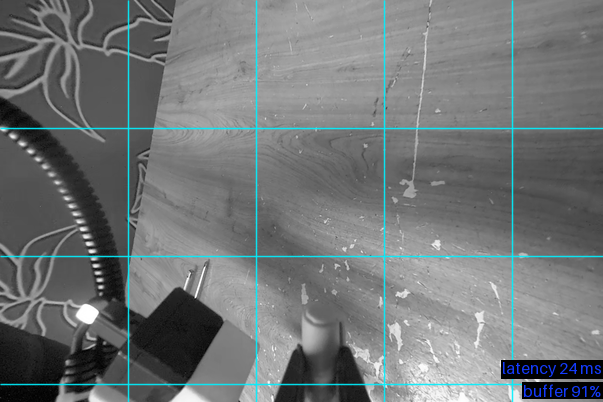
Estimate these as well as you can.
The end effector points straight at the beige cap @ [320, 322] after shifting zero centimetres right and two centimetres up.
